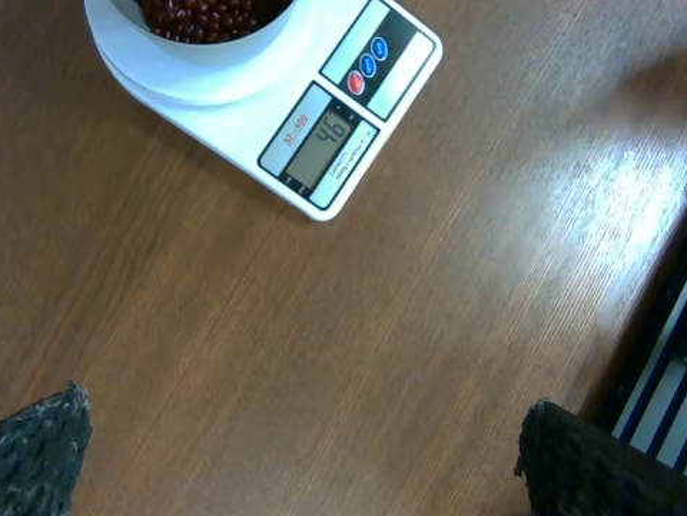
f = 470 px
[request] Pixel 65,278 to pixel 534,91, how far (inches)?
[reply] Straight line: 14.0 inches.
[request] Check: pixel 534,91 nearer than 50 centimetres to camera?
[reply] yes
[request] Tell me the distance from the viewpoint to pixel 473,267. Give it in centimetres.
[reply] Pixel 473,267 sits about 33.2 centimetres away.
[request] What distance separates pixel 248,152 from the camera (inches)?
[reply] Looks like 11.7 inches.
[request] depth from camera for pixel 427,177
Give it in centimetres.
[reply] About 33.2 centimetres.
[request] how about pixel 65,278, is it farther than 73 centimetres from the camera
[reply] no
